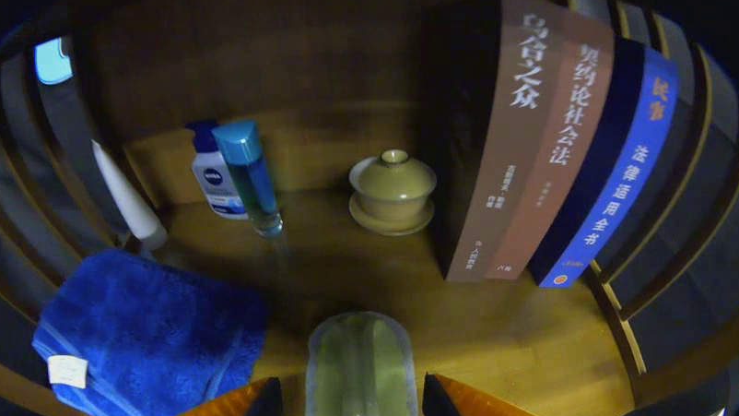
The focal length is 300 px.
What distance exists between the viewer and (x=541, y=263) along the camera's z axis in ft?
0.800

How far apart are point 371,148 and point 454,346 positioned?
24.6cm

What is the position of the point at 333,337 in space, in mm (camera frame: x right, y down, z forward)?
(-24, 97, 182)

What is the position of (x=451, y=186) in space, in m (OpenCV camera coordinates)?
(0.070, -0.022, 0.253)

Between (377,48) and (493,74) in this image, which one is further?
(377,48)

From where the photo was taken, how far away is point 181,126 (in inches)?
11.11

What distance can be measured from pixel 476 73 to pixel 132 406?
0.325 metres

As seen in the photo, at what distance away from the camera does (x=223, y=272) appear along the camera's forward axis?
0.265 metres

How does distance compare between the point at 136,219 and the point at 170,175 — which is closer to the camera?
the point at 136,219

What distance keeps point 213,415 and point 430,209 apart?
0.892ft

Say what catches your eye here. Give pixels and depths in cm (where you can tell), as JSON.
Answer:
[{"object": "saucer", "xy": [392, 227], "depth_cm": 29.3}, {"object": "white tube", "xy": [128, 198], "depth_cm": 24.4}, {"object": "blue-capped clear bottle", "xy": [251, 175]}, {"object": "wooden countertop", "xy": [522, 341], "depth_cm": 20.3}, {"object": "folded blue towel", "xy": [149, 338], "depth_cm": 14.2}]

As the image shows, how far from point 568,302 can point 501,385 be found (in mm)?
120

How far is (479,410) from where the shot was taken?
87mm

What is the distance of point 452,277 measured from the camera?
0.827ft

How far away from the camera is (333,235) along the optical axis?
11.99 inches

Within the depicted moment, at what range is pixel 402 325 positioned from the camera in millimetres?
221

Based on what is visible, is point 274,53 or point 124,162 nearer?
point 274,53

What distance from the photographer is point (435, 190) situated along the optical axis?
0.319 m
